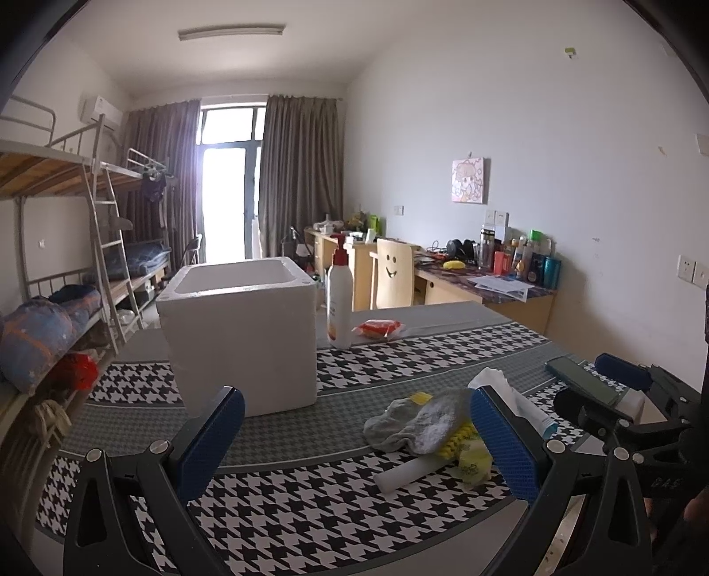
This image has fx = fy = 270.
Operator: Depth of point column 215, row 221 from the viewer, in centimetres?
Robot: 330.9 centimetres
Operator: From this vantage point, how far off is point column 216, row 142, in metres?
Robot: 2.928 metres
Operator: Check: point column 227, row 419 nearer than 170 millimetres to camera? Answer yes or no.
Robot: Yes
